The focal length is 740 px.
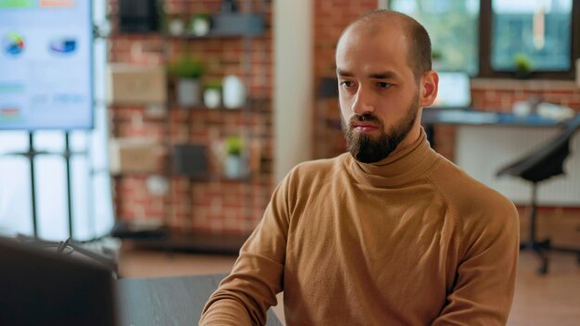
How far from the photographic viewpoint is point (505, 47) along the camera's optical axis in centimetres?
560

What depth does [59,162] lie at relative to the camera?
4797 mm

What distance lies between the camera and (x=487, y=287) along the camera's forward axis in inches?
48.2

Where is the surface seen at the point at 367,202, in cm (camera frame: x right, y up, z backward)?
(15, -7, -139)

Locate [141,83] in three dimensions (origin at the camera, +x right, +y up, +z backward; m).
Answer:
(-0.94, 0.50, -4.64)

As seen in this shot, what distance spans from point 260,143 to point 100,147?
1.10 metres

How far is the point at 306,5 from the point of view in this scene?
5.21 metres

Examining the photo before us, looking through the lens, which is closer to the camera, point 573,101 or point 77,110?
point 77,110

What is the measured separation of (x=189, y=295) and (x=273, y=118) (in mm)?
3178

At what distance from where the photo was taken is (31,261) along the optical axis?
566 mm

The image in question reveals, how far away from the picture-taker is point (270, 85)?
4664mm

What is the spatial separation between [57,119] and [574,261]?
3.32 meters

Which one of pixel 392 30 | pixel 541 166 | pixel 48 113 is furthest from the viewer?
pixel 541 166

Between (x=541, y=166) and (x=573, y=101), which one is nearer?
(x=541, y=166)

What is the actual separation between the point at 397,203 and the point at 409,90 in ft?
0.68

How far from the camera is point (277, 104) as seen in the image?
15.4ft

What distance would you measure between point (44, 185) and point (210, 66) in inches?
52.2

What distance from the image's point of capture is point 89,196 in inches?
181

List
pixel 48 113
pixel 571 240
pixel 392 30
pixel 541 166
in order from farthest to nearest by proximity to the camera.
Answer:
pixel 571 240, pixel 541 166, pixel 48 113, pixel 392 30

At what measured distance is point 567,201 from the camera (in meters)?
5.39

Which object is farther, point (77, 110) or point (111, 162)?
point (111, 162)

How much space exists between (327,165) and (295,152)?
352cm

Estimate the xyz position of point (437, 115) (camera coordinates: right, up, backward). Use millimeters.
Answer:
(1004, 324, -5004)
